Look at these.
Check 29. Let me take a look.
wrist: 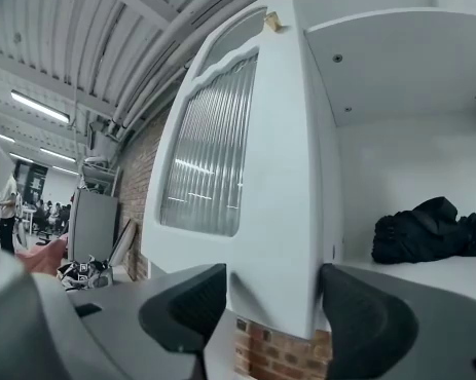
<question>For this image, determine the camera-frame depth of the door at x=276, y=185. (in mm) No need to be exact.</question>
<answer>101</answer>
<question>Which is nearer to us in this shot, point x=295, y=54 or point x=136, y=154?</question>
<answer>point x=295, y=54</answer>
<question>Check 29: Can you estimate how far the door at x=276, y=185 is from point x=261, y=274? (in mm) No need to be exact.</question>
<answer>61</answer>
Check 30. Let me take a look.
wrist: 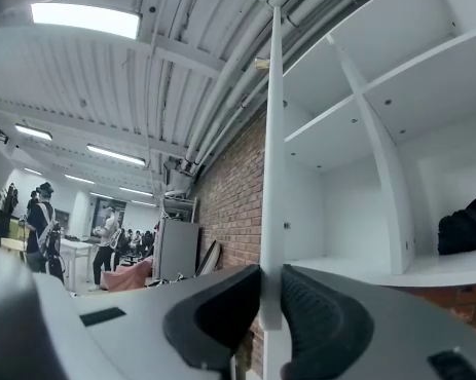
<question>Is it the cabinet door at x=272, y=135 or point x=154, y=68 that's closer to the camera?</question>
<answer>cabinet door at x=272, y=135</answer>
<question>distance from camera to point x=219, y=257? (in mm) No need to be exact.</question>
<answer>1513</answer>
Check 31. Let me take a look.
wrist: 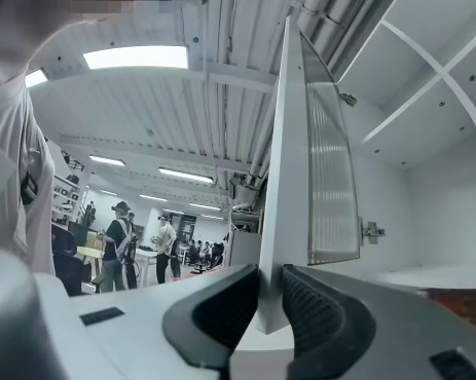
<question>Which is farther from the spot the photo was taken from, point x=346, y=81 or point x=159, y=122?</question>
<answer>point x=159, y=122</answer>
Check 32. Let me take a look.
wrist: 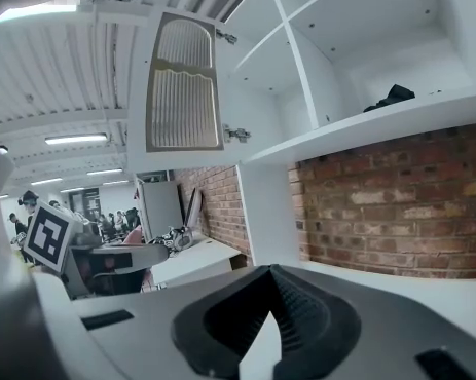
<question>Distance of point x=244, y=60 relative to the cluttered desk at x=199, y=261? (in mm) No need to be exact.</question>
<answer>1189</answer>
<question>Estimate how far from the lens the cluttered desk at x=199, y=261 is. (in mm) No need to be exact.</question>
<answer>1096</answer>
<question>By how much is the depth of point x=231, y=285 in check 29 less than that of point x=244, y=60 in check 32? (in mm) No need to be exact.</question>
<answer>299</answer>
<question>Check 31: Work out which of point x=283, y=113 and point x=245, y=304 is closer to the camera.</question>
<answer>point x=245, y=304</answer>
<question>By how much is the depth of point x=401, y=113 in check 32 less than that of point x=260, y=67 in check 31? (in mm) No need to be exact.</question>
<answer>1212</answer>
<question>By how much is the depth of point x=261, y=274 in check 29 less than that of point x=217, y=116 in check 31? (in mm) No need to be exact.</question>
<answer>2015</answer>
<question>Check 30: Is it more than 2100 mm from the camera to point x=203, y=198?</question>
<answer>Yes</answer>
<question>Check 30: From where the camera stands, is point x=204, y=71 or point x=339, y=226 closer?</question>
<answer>point x=339, y=226</answer>
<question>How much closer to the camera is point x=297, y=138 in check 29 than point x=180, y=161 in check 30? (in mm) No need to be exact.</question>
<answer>3404</answer>
